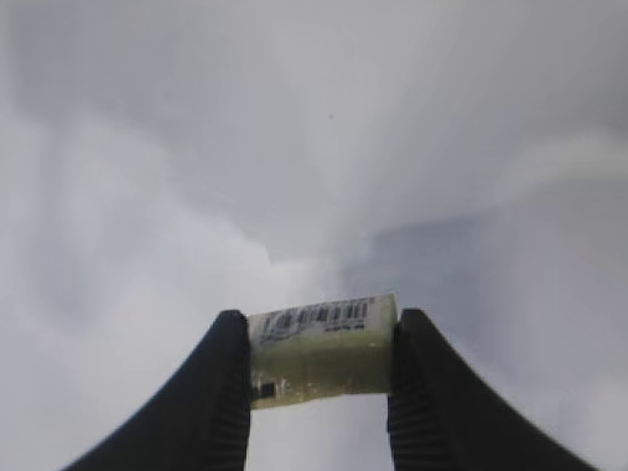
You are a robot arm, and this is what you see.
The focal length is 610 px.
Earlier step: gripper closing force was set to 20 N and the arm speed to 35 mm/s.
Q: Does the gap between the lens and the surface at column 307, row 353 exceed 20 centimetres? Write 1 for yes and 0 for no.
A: 0
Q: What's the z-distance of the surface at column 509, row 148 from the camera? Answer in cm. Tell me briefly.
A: 15.0 centimetres from the camera.
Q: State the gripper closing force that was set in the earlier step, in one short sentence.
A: The gripper closing force was set to 20 N.
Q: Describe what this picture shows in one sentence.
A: Two dark gripper fingers hold a small pale, yellowish-green block-like object with dark markings along its top edge, in front of a blurry white and pale grey background.
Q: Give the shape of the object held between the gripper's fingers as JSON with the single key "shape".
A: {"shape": "rectangular block"}
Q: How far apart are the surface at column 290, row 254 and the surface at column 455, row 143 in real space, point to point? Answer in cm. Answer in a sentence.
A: It's about 5.2 centimetres.
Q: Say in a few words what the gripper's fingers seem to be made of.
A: Black plastic or rubber
